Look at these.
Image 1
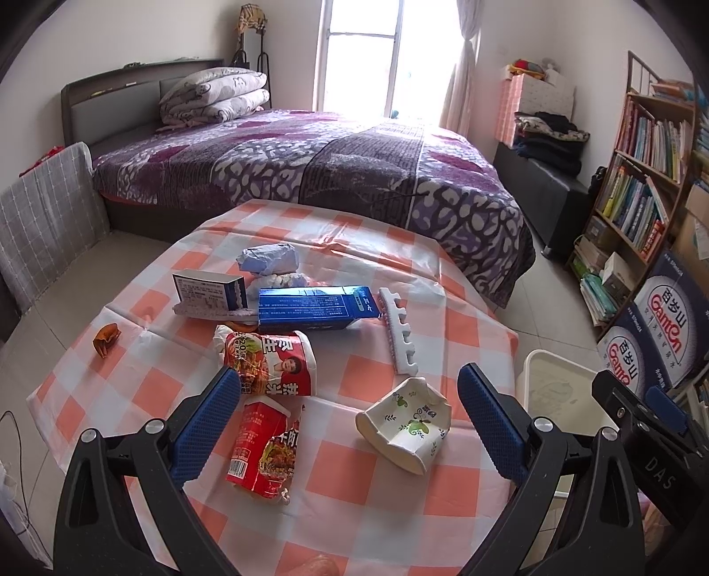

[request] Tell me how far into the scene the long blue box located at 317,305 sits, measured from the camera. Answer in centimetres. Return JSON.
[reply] {"result_cm": 31.4}
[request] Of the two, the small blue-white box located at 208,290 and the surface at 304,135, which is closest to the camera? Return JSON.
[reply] {"result": "small blue-white box located at 208,290"}
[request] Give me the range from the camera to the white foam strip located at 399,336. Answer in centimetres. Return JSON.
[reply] {"result_cm": 32.7}
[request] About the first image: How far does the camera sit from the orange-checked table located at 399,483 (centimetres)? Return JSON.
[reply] {"result_cm": 21.0}
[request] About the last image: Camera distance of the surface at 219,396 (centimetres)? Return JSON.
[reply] {"result_cm": 8.8}
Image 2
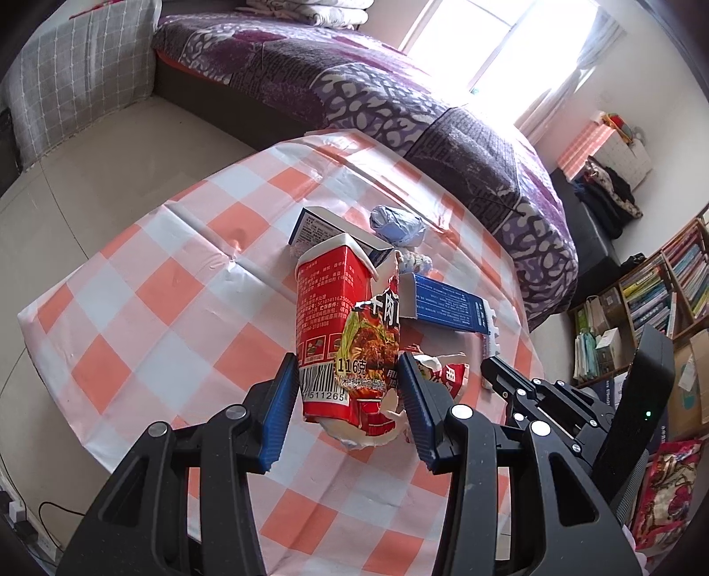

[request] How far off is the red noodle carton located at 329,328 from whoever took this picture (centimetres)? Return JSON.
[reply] {"result_cm": 10.8}
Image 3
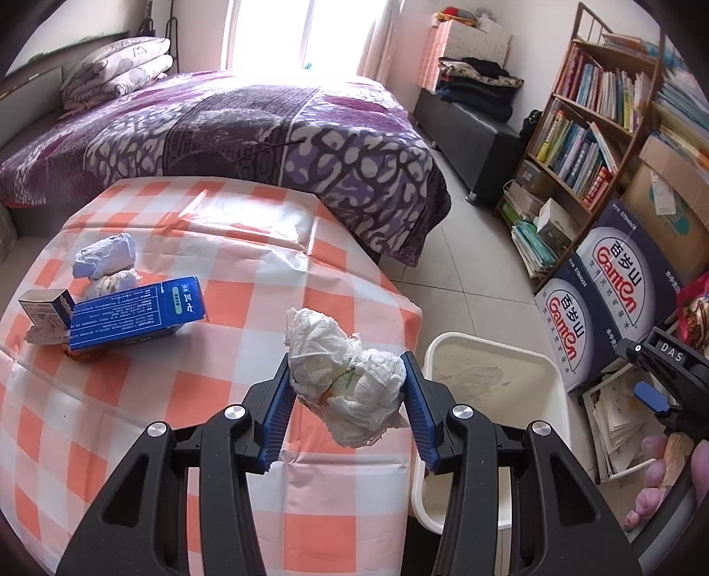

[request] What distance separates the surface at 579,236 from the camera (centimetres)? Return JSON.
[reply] {"result_cm": 60.4}
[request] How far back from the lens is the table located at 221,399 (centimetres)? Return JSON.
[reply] {"result_cm": 20.7}
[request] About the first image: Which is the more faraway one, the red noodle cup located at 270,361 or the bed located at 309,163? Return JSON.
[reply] {"result": "bed"}
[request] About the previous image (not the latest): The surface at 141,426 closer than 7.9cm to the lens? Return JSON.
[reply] {"result": false}
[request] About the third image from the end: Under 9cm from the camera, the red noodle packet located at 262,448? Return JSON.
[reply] {"result": false}
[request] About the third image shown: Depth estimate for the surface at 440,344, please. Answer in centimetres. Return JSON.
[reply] {"result_cm": 29.2}
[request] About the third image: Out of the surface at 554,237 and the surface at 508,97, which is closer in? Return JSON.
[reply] {"result": "surface at 554,237"}
